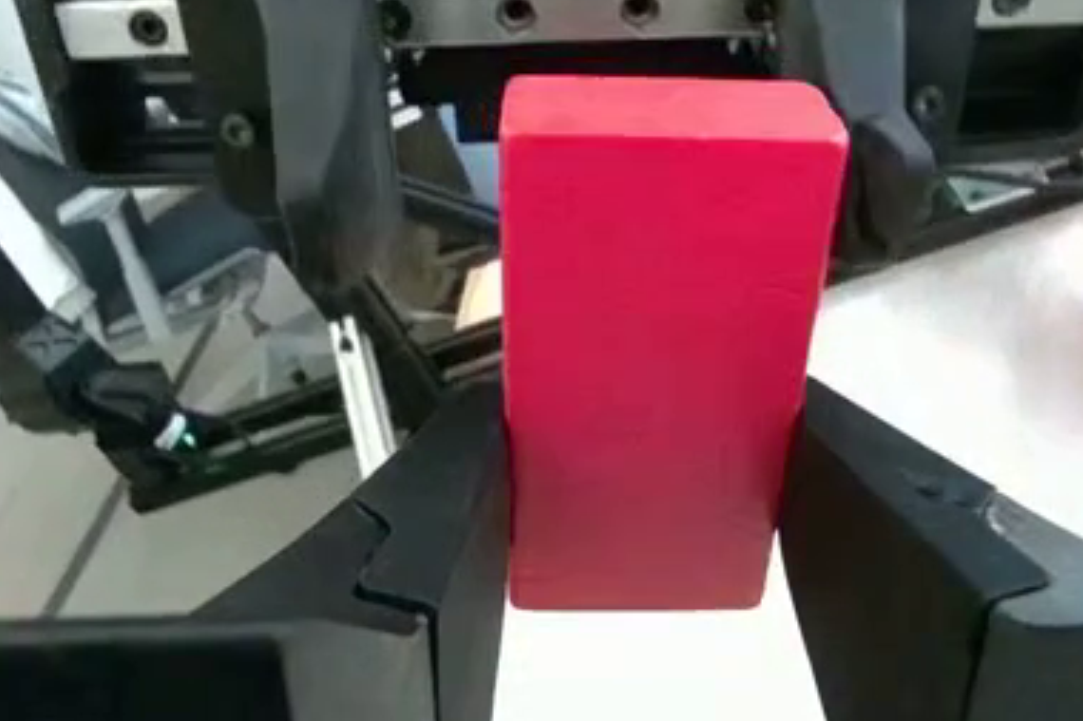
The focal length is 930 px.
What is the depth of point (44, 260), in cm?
209.0
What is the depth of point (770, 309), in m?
0.088
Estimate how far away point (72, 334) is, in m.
0.710
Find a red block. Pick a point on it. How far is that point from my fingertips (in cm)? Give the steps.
Where the fingertips would meet: pixel (660, 433), depth ≈ 10.9 cm
Red block: pixel (662, 323), depth ≈ 8.9 cm
Forward = object depth - fingertip depth = 8.9 - 10.9 = -2.0 cm
Right of the fingertips ≈ -0.2 cm
Down from the fingertips ≈ -1.4 cm
Straight-line distance = √(forward² + right² + down²) = √((-2.0)² + (-0.2)² + (-1.4)²) = 2.4 cm
